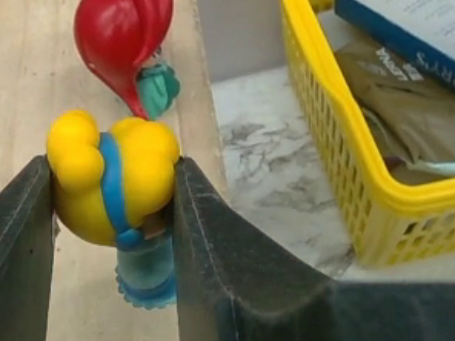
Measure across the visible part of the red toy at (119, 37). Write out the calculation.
True size: about 2.9 cm
Endpoints: (74, 27), (158, 47)
Apparent size = sqrt((158 - 74)^2 + (47 - 27)^2) = 86 px
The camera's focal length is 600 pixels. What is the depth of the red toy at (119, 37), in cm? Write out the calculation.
Distance = focal length * true size / apparent size = 600 * 2.9 / 86 = 20.2 cm
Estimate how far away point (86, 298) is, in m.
0.192
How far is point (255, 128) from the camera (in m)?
0.710
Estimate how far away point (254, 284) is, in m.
0.072
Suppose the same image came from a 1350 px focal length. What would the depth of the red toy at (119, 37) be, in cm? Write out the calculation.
Distance = focal length * true size / apparent size = 1350 * 2.9 / 86 = 45.5 cm
